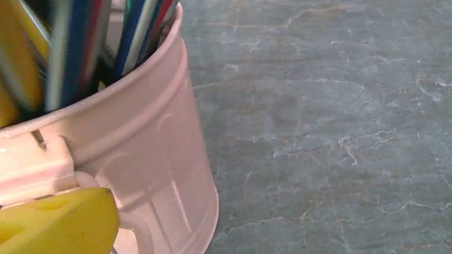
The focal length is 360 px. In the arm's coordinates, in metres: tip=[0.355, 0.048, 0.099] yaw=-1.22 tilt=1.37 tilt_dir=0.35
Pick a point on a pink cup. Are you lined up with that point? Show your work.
Pink cup: at (138, 151)
Going straight down, the gripper lands: below the image
Offset right in the image ≈ -0.043 m
Offset up in the image ≈ 0.017 m
Image right, in the arm's axes = (cos(yaw), sin(yaw)) = (cos(-1.22), sin(-1.22)) = (0.344, -0.939)
Image up, in the arm's axes = (-sin(yaw), cos(yaw)) = (0.939, 0.344)
Move = offset right × image right + offset up × image up = -0.043 × (0.344, -0.939) + 0.017 × (0.939, 0.344) = (0.001, 0.046) m
Target = tip + move = (0.355, 0.048) + (0.001, 0.046) = (0.356, 0.094) m
Distance to move = √(0.001² + 0.046²) = 0.046 m
Lined up (within 0.02 m)? 0.046 ≥ 0.02, so no
